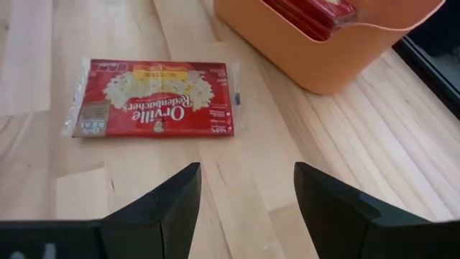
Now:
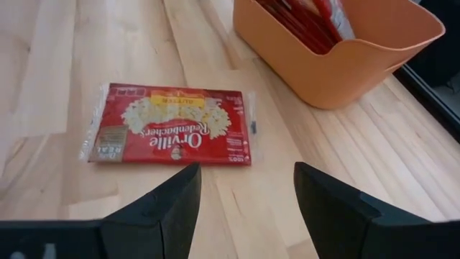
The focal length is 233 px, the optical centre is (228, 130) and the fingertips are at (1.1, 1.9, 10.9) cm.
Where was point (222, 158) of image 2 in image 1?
[205, 130]
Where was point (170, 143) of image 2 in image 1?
[153, 116]
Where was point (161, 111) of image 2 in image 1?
[143, 85]
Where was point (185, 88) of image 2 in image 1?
[167, 61]
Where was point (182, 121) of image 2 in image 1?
[164, 94]
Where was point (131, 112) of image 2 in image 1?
[113, 87]
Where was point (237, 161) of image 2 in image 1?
[220, 132]
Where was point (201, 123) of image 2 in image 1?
[184, 96]
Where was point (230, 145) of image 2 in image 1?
[213, 117]
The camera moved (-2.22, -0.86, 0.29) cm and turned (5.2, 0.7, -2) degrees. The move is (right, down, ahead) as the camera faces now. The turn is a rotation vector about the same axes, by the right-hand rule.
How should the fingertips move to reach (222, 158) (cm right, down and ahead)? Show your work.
Same point in image 1: (205, 130)
Lens distortion: small
With the camera's turn undone = (205, 130) rotated by (-5.2, -0.7, 2) degrees = (202, 150)
Parallax in x = 202 − 222 = -20 px
Pixels from centre = 202 − 228 = -26 px
Depth = (focal length × move right − pixels from centre × move ahead) ÷ parallax = (233 × (-2.22) − (-26) × 0.29) ÷ (-20) = (-517.26 − (-7.54)) ÷ (-20) = -509.72 ÷ (-20) = 25.5 cm
Right of the camera = (x − centre x) × depth ÷ focal length = (222 − 228) × 25.5 ÷ 233 = -0.7 cm
Down from the camera = (y − centre y) × depth ÷ focal length = (158 − 130) × 25.5 ÷ 233 = 3.1 cm
From the fingertips = (right, down, depth) − fingertips = (-0.7, 3.1, 25.5) − (1.1, 1.9, 10.9) = (-1.8, 1.2, 14.6) cm
Would closing now pinch that exact spot? no
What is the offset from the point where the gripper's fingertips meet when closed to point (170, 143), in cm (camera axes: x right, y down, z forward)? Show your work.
Same point in image 1: (153, 116)
Lens distortion: small
With the camera's turn undone = (153, 116) rotated by (-5.2, -0.7, 2) degrees = (150, 134)
Parallax in x = 150 − 170 = -20 px
Pixels from centre = 150 − 228 = -78 px
Depth = (focal length × move right − pixels from centre × move ahead) ÷ parallax = (233 × (-2.22) − (-78) × 0.29) ÷ (-20) = (-517.26 − (-22.62)) ÷ (-20) = -494.64 ÷ (-20) = 24.7 cm
Right of the camera = (x − centre x) × depth ÷ focal length = (170 − 228) × 24.7 ÷ 233 = -6.1 cm
Down from the camera = (y − centre y) × depth ÷ focal length = (143 − 130) × 24.7 ÷ 233 = 1.4 cm
From the fingertips = (right, down, depth) − fingertips = (-6.1, 1.4, 24.7) − (1.1, 1.9, 10.9) = (-7.2, -0.5, 13.8) cm
Would closing now pinch that exact spot? no
